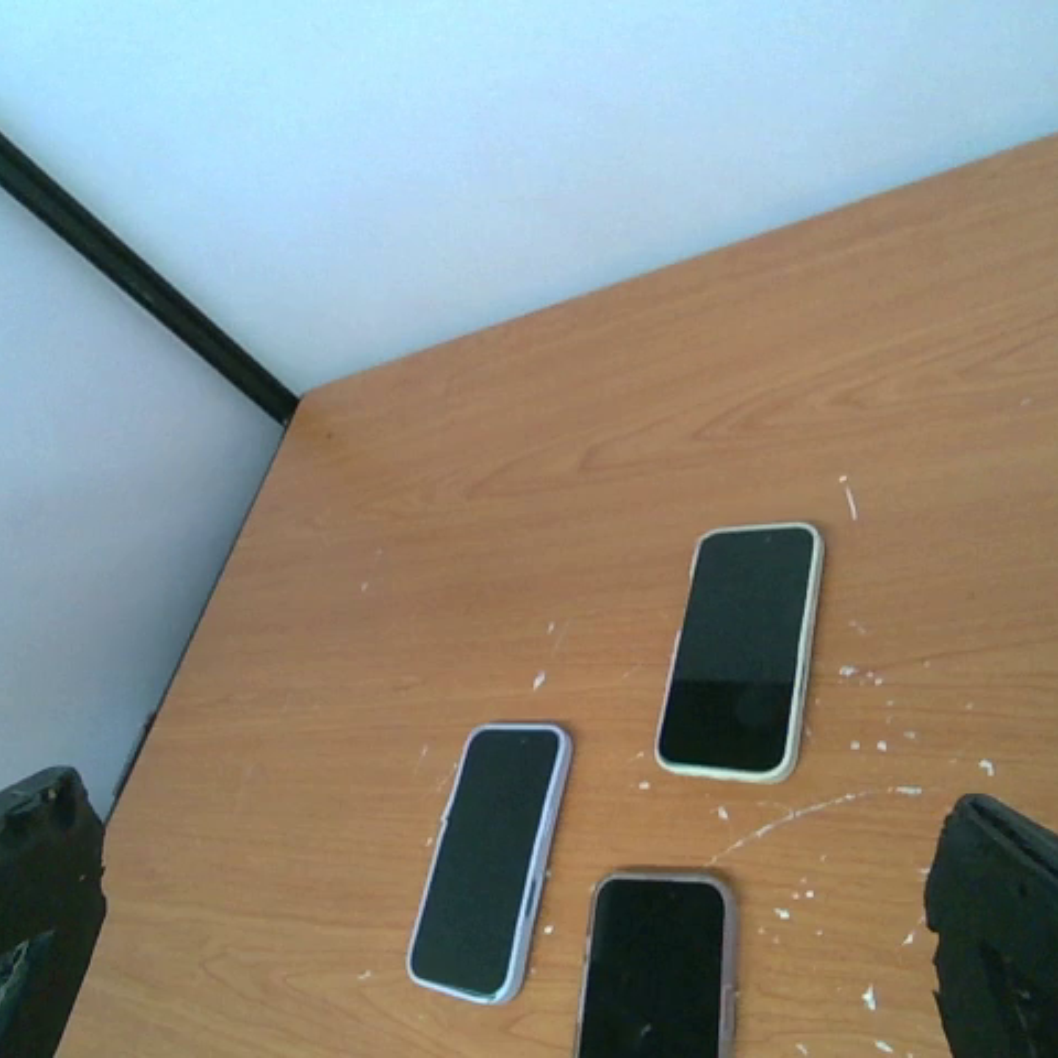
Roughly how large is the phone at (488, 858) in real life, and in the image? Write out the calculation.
Actual size ≈ 15.2 cm
Edge pixels: (458, 998), (517, 724)
Apparent size = √((517 − 458)² + (998 − 724)²) = 280 px
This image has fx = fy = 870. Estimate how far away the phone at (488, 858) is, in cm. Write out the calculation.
Depth = focal length × actual size ÷ apparent size = 870 × 15.2 ÷ 280 = 47.2 cm
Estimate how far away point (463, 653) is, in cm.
60.8
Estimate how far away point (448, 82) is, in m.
0.645
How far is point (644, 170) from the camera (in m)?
0.669
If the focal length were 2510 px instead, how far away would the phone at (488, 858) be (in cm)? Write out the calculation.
Depth = focal length × actual size ÷ apparent size = 2510 × 15.2 ÷ 280 = 136.3 cm
